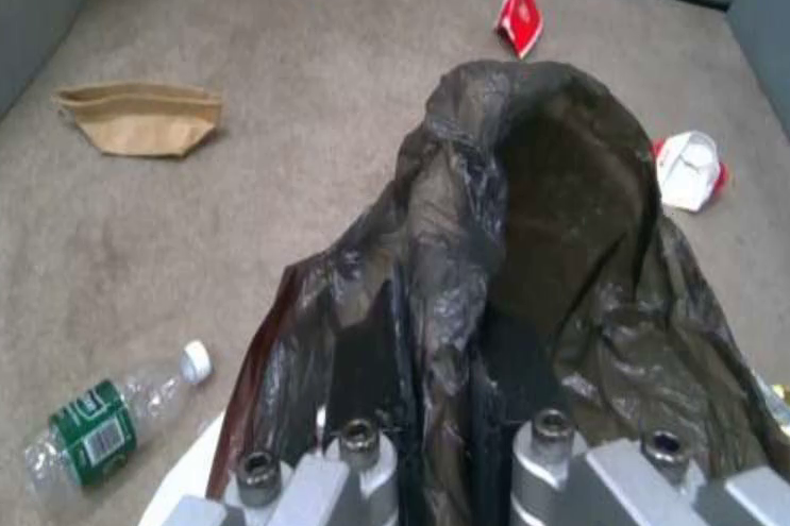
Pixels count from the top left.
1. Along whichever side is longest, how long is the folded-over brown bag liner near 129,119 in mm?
205 millimeters
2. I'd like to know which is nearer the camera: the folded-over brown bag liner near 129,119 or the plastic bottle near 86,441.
the plastic bottle
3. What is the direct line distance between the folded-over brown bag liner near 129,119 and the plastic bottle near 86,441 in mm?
410 millimeters
